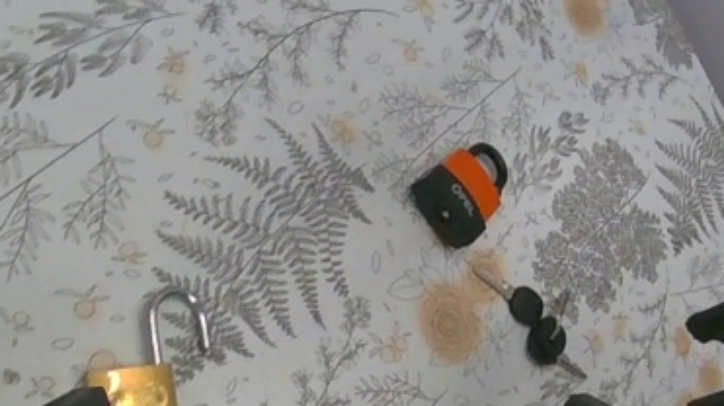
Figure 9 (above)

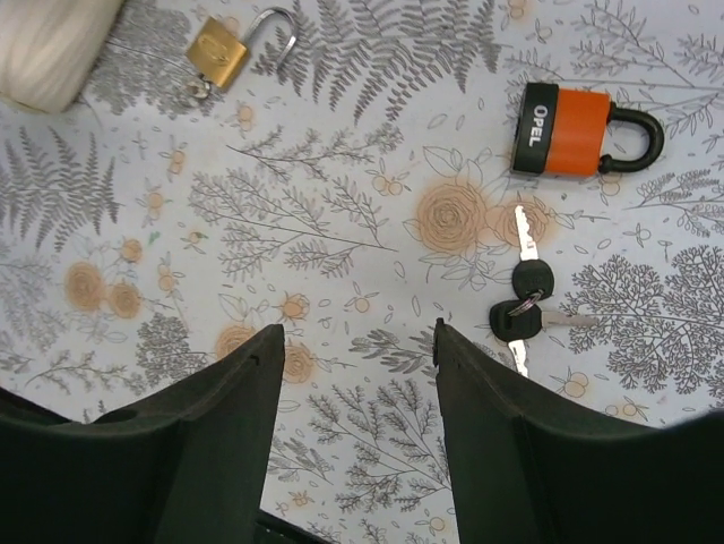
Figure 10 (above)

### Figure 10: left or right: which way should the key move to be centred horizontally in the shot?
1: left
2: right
1

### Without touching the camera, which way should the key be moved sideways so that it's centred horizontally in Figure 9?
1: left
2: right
1

